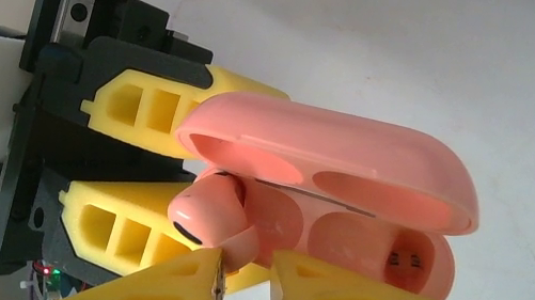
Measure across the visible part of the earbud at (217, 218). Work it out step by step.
True span ≈ 2.1 cm
Endpoints: (193, 185), (250, 261)
Span in the image = √((250 − 193)² + (261 − 185)²) = 95 px
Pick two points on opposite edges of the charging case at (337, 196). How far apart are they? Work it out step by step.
True span ≈ 5.7 cm
Endpoints: (210, 168), (475, 227)
Span in the image = √((475 − 210)² + (227 − 168)²) = 271 px
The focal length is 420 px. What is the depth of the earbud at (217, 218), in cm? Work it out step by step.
Depth = focal length × true span / span in the image = 420 × 2.1 / 95 = 9.3 cm
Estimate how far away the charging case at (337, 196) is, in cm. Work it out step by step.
Depth = focal length × true span / span in the image = 420 × 5.7 / 271 = 8.8 cm
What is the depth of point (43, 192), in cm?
12.4
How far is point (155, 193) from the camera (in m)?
0.123
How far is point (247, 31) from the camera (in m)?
0.389
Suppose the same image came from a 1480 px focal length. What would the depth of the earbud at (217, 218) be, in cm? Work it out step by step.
Depth = focal length × true span / span in the image = 1480 × 2.1 / 95 = 32.7 cm
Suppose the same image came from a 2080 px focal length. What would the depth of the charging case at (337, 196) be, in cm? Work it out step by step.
Depth = focal length × true span / span in the image = 2080 × 5.7 / 271 = 43.7 cm
